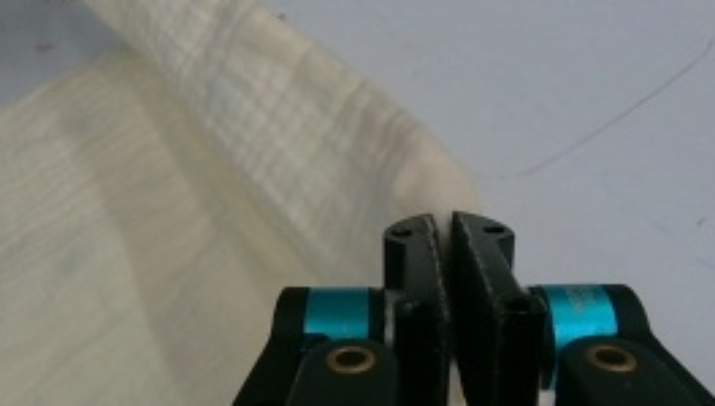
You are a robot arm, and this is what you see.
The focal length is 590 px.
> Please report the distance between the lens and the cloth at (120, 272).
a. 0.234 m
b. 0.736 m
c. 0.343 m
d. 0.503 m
a.
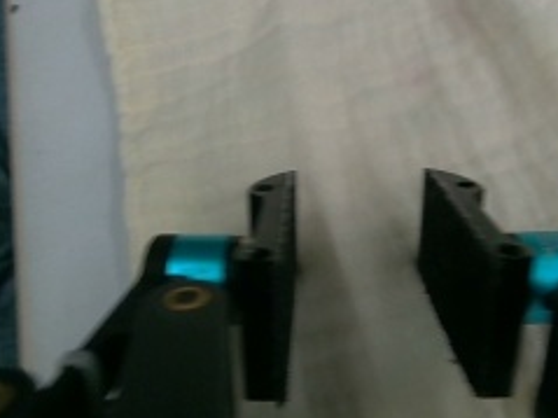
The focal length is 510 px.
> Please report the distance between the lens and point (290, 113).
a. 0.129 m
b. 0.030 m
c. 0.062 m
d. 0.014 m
a.
